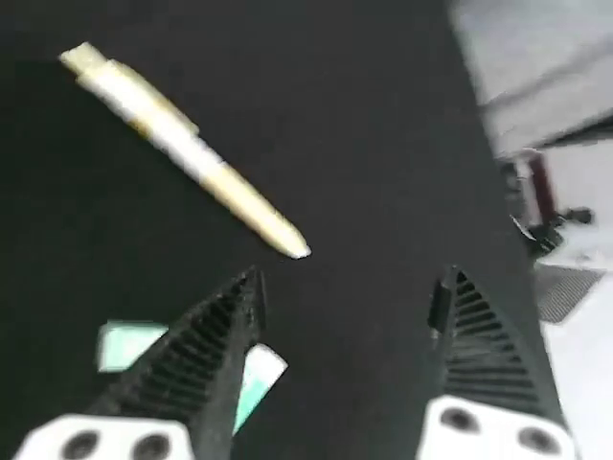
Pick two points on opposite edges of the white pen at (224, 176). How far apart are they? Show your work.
Real size ≈ 15.0 cm
Opposite edges: (73, 49), (309, 247)
Size in the image = √((309 - 73)² + (247 - 49)²) = 308 px
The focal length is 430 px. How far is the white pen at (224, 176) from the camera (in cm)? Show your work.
Distance = focal length × real size / size in the image = 430 × 15.0 / 308 = 20.9 cm
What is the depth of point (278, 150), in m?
0.240
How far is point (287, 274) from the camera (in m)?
0.240
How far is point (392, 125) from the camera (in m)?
0.286
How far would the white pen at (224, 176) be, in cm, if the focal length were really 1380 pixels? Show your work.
Distance = focal length × real size / size in the image = 1380 × 15.0 / 308 = 67.2 cm
